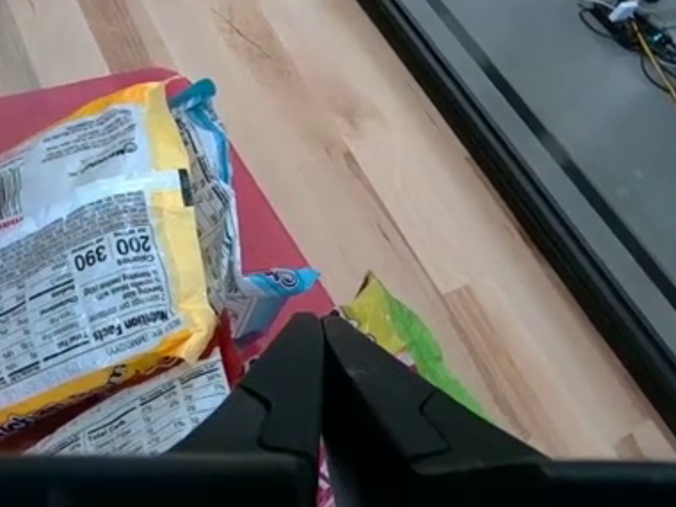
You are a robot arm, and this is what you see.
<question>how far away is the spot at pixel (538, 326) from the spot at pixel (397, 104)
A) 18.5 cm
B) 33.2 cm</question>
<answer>A) 18.5 cm</answer>
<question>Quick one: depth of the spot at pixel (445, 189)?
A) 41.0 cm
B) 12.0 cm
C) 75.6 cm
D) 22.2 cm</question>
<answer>A) 41.0 cm</answer>
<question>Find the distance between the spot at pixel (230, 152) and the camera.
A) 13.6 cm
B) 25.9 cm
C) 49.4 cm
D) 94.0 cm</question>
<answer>B) 25.9 cm</answer>
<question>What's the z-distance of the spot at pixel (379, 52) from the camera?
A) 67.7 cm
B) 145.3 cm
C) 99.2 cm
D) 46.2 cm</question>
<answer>D) 46.2 cm</answer>
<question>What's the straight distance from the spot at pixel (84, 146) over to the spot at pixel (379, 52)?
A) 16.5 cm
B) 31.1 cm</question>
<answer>B) 31.1 cm</answer>
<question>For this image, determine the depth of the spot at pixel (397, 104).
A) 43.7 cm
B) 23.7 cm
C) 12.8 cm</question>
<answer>A) 43.7 cm</answer>
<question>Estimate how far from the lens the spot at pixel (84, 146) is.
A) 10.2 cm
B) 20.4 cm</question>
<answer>B) 20.4 cm</answer>
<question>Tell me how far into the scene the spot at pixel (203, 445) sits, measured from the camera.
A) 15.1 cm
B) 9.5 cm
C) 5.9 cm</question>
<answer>C) 5.9 cm</answer>
